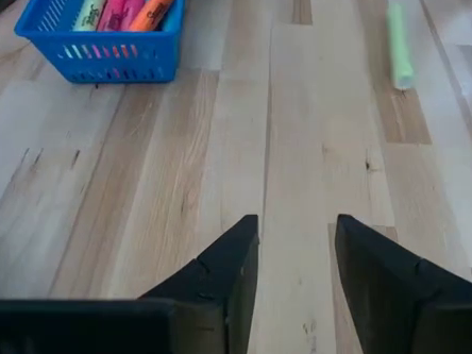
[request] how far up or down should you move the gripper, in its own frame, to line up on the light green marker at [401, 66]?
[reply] 3.9 centimetres up
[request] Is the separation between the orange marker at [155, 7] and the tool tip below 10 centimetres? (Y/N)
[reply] N
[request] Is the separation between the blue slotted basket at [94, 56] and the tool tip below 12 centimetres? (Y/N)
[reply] N
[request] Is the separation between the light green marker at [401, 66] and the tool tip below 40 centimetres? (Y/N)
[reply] Y
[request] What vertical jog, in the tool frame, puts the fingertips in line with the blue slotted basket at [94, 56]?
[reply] 4.9 centimetres up
